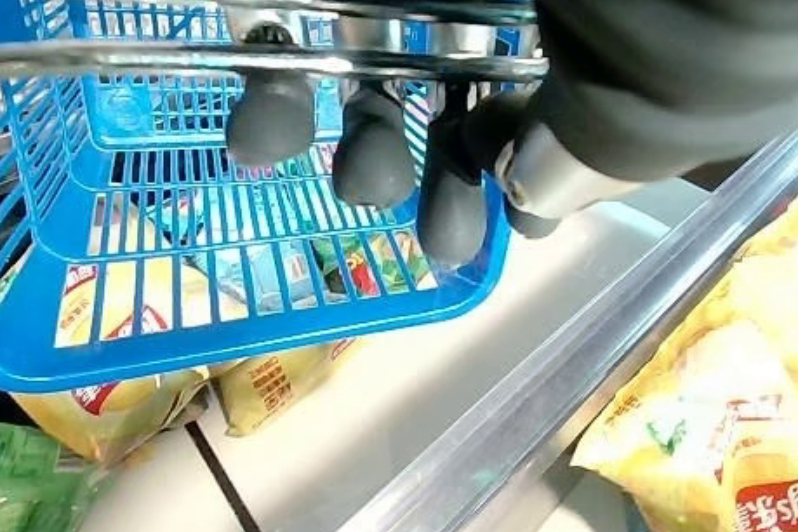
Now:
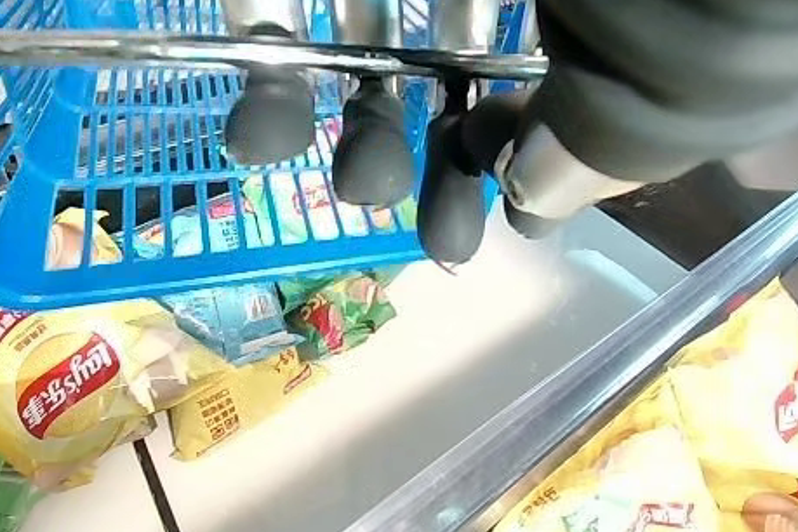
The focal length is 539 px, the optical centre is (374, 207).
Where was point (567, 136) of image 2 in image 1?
on the gripper
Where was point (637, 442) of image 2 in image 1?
[713, 339]
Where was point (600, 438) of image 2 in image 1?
[673, 342]
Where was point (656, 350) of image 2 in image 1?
[720, 242]
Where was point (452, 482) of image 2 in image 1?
[537, 387]
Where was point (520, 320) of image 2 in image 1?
[558, 263]
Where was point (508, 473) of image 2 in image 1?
[592, 375]
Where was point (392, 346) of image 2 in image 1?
hidden
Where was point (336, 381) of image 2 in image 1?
[381, 343]
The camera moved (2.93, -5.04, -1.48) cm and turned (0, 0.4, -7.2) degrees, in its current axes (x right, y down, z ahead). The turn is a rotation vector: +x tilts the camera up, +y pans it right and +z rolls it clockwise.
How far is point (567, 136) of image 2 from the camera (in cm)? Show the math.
In image 1: it moves with the camera, so can't triangulate
Depth ≈ 8.4 cm
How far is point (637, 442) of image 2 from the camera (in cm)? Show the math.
In image 1: (713, 339)
Lens distortion: small
Corrected for the turn = (713, 339) rotated by (0, -0.4, 7.2) degrees = (689, 379)
Parallax in y = 379 − 442 = -63 px
Pixels from centre = 379 − 207 = 172 px
Depth = (focal length × move down − pixels from centre × move ahead) ÷ parallax = (539 × (-5.04) − 172 × (-1.48)) ÷ (-63) = (-2716.56 − (-254.56)) ÷ (-63) = -2462 ÷ (-63) = 39.1 cm
